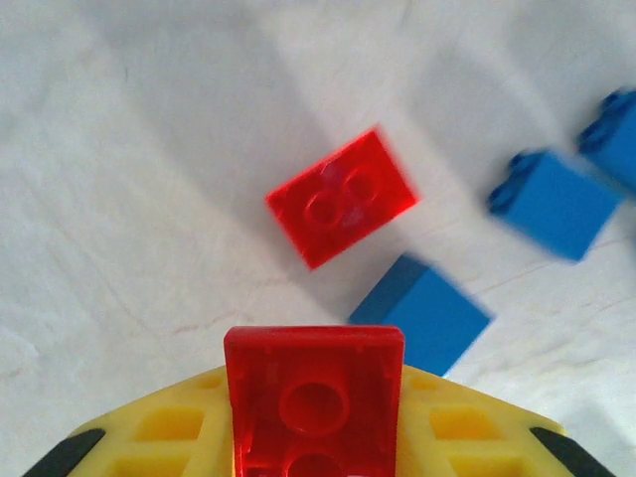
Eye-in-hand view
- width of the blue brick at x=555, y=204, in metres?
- roughly 0.04 metres
